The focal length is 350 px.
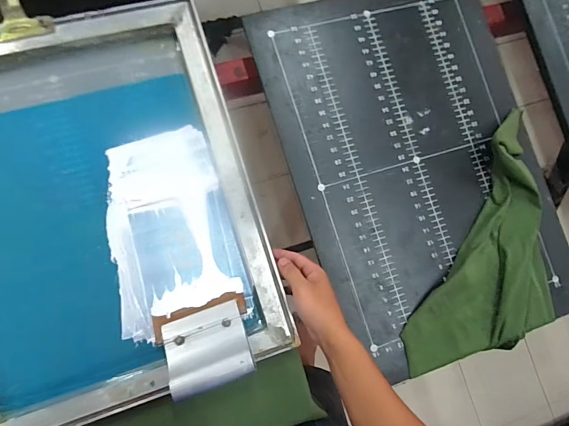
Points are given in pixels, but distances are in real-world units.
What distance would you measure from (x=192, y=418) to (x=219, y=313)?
15.2 cm

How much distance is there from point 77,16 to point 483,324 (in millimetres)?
715

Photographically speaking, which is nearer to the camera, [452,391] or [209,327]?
[209,327]

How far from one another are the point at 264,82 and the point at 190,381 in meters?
0.425

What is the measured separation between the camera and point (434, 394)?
49.21 inches

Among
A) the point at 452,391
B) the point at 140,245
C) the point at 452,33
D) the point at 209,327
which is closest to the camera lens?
the point at 209,327

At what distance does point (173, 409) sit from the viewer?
1.574ft

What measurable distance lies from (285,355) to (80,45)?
0.519 metres

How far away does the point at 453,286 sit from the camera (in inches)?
19.32

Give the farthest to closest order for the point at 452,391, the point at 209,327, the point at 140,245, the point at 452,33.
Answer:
the point at 452,391 > the point at 452,33 > the point at 140,245 > the point at 209,327

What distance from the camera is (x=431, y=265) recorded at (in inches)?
20.03

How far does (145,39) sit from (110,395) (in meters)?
0.484

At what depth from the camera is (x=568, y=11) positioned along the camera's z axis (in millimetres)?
575

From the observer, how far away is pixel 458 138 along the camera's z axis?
547 millimetres

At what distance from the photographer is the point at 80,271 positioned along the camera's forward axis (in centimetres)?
52.3

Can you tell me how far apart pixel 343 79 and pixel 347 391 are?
0.448 meters

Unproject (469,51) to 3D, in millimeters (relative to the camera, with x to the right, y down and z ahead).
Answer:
(307, -266, 567)

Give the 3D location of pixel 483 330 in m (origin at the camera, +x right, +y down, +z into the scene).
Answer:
(0.298, 0.176, 0.484)

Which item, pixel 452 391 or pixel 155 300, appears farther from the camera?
pixel 452 391

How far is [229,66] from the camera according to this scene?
0.590 meters

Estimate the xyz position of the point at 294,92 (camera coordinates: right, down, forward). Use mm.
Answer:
(19, -181, 549)

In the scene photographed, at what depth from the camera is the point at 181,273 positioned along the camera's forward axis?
0.505 metres

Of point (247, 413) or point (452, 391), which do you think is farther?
point (452, 391)
